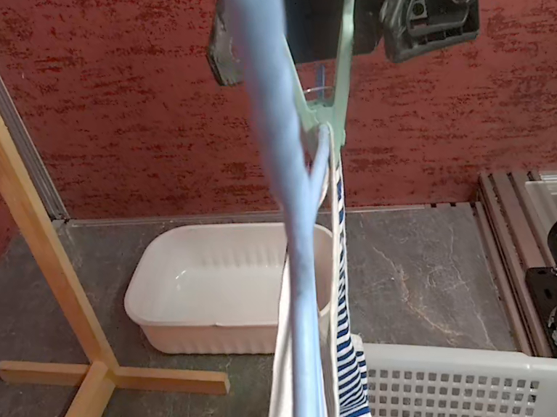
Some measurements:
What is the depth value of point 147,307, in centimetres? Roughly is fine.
59 centimetres.
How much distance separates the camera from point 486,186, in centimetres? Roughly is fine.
75 centimetres.
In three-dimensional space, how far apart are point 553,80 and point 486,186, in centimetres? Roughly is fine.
16 centimetres.
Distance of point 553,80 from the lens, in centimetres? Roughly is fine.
69 centimetres.
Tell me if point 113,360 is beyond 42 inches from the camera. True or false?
False.
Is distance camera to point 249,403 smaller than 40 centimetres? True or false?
False.
